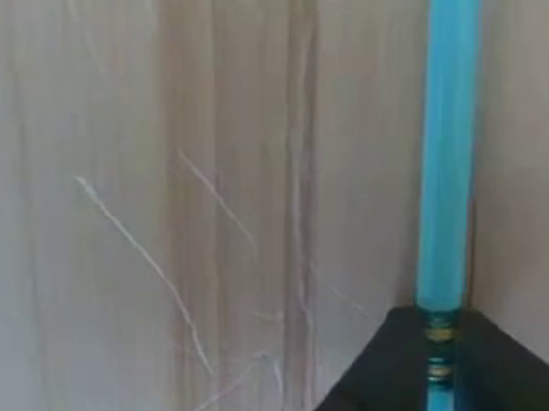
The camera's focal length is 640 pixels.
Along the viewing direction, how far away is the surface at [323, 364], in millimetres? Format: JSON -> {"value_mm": 106}
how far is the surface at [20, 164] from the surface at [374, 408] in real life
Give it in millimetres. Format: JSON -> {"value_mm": 67}
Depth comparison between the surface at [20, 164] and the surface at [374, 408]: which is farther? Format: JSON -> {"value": "surface at [20, 164]"}
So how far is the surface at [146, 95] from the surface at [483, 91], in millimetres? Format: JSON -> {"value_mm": 50}
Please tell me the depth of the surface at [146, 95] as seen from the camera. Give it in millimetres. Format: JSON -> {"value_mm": 100}
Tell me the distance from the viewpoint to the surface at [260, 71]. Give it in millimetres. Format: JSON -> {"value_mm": 97}
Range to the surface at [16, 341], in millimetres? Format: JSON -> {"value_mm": 112}
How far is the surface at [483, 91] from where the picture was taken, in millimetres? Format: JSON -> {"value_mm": 93}
